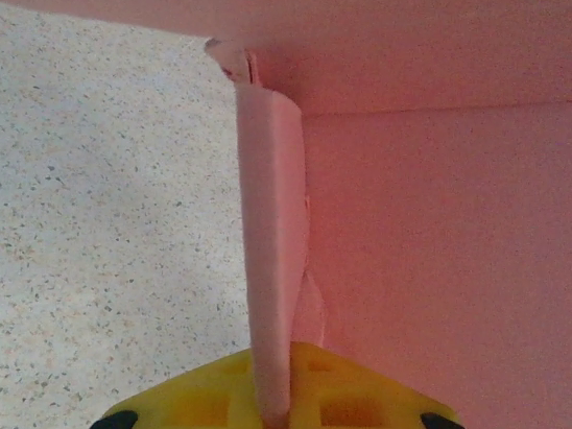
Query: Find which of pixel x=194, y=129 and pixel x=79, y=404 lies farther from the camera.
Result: Pixel x=194, y=129 is the farther one.
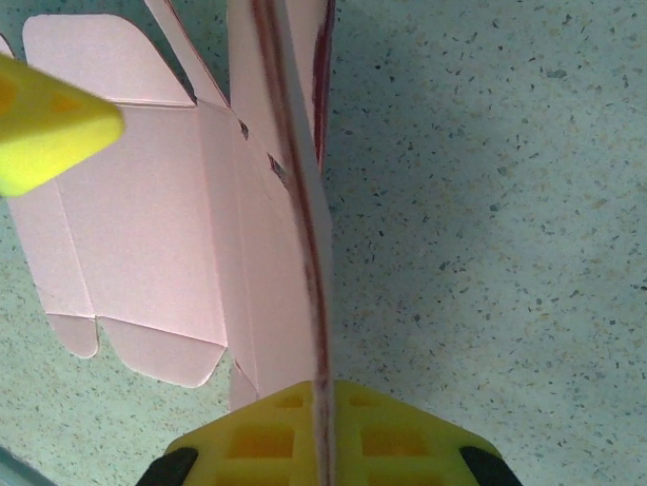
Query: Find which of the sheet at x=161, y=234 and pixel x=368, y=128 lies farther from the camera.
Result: The sheet at x=161, y=234 is the farther one.
